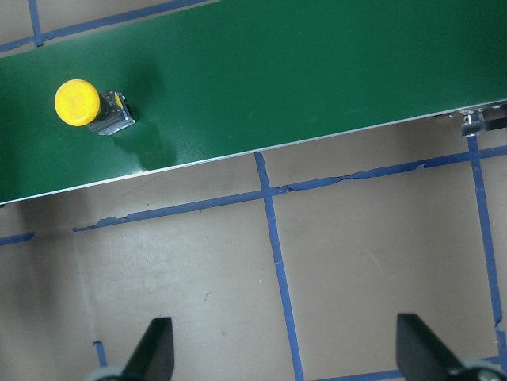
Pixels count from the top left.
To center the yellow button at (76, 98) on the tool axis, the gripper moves 15.9 cm left and 11.6 cm up.
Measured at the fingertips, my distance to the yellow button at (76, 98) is 25.1 cm.
